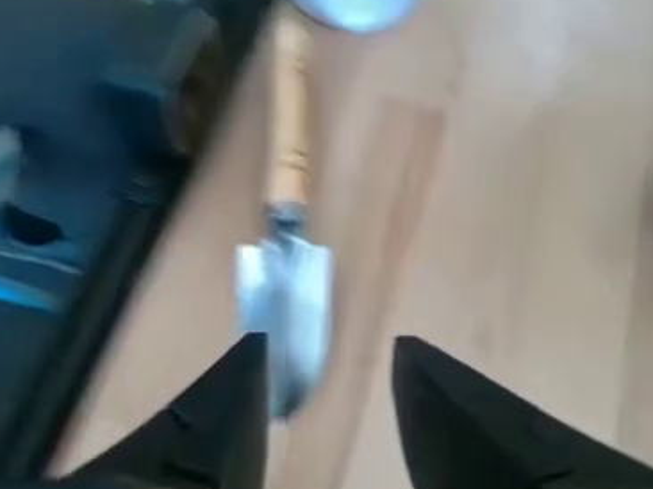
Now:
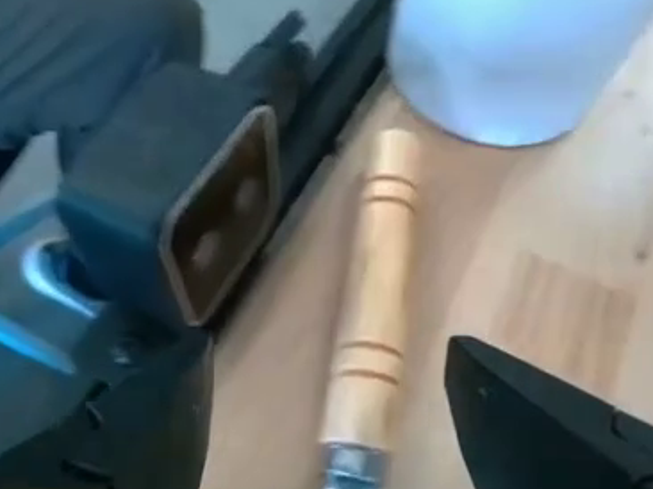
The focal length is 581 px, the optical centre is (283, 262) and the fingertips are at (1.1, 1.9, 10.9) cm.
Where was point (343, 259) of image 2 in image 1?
[268, 112]
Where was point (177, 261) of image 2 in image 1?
[178, 109]
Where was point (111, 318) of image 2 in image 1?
[128, 162]
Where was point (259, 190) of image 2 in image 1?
[214, 71]
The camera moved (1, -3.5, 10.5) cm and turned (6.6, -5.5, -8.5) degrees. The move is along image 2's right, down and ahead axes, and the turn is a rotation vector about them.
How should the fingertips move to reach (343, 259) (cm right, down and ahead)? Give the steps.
In image 1: (268, 112)
Lens distortion: small
With the camera's turn undone = (268, 112) rotated by (-6.6, 5.5, 8.5) degrees = (340, 185)
Disparity in y = 185 - 259 = -74 px
Pixels from centre = 185 - 262 = -77 px
Depth = (focal length * move down - pixels from centre * move ahead) / disparity = (581 * (-3.5) - (-77) * 10.5) / (-74) = (-2033.5 - (-808.5)) / (-74) = -1225 / (-74) = 16.6 cm
Right of the camera = (x - centre x) * depth / focal length = (343 - 283) * 16.6 / 581 = 1.7 cm
Down from the camera = (y - centre y) * depth / focal length = (259 - 262) * 16.6 / 581 = -0.1 cm
Offset = (right, down, depth) - fingertips = (1.7, -0.1, 16.6) - (1.1, 1.9, 10.9) = (0.6, -2.0, 5.7) cm
Would the fingertips close on that exact spot? no
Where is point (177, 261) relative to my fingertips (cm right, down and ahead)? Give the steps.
In image 1: (178, 109)
Lens distortion: small
With the camera's turn undone = (178, 109) rotated by (-6.6, 5.5, 8.5) degrees = (254, 171)
Disparity in y = 171 - 261 = -90 px
Pixels from centre = 171 - 262 = -91 px
Depth = (focal length * move down - pixels from centre * move ahead) / disparity = (581 * (-3.5) - (-91) * 10.5) / (-90) = (-2033.5 - (-955.5)) / (-90) = -1078 / (-90) = 12.0 cm
Right of the camera = (x - centre x) * depth / focal length = (177 - 283) * 12.0 / 581 = -2.2 cm
Down from the camera = (y - centre y) * depth / focal length = (261 - 262) * 12.0 / 581 = 0.0 cm
Offset = (right, down, depth) - fingertips = (-2.2, 0.0, 12.0) - (1.1, 1.9, 10.9) = (-3.3, -1.9, 1.1) cm
Would the fingertips close on that exact spot? no
